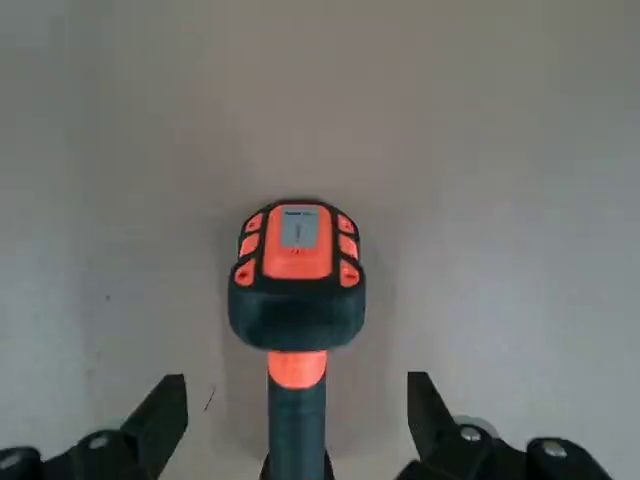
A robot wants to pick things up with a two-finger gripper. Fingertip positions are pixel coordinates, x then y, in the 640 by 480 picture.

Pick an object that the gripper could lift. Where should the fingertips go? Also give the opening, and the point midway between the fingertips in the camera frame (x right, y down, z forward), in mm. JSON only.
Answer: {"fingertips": [[213, 270], [381, 270]], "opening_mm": 89, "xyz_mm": [-12, 15, 204]}

